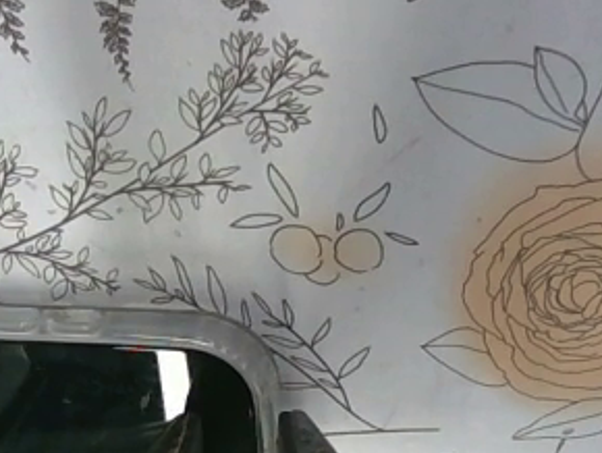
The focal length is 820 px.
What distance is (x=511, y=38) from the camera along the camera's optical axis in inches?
4.82

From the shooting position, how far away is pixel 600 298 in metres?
0.14

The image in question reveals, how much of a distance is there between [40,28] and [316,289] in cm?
6.3

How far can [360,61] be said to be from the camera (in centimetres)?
12.7

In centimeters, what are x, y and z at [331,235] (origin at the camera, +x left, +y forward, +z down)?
(-0.5, 13.8, 0.2)

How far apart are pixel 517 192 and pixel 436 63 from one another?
0.078 ft

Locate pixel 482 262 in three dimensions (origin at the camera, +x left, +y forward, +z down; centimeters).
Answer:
(-3.0, 13.6, 0.6)

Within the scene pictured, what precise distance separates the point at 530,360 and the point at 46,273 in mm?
89

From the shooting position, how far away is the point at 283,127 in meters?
0.13

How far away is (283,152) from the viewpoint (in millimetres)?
134

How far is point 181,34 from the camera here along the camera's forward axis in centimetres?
13.0

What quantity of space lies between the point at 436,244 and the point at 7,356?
8.4cm

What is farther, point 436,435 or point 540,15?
point 436,435

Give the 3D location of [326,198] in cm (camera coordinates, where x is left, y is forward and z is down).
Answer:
(-0.4, 13.6, -0.4)

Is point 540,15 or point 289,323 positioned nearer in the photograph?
point 540,15

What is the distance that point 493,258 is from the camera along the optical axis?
136 millimetres

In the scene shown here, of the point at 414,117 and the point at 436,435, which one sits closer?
the point at 414,117

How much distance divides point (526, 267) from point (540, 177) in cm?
1.5

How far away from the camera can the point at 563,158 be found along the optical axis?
128 millimetres

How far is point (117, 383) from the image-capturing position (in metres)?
0.15

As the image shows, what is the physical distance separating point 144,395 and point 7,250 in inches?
1.47
